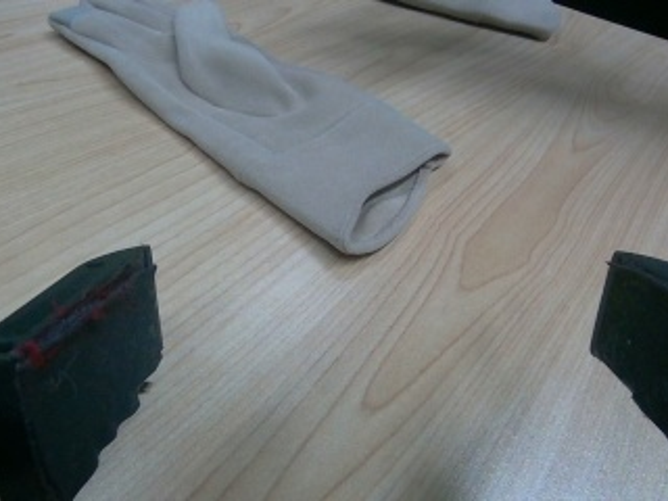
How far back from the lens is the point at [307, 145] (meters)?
0.212
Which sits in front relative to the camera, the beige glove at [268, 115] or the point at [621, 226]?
point at [621, 226]
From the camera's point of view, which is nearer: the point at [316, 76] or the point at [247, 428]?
point at [247, 428]
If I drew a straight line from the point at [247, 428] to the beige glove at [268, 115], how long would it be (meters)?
0.158
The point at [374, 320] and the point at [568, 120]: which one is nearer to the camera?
point at [374, 320]
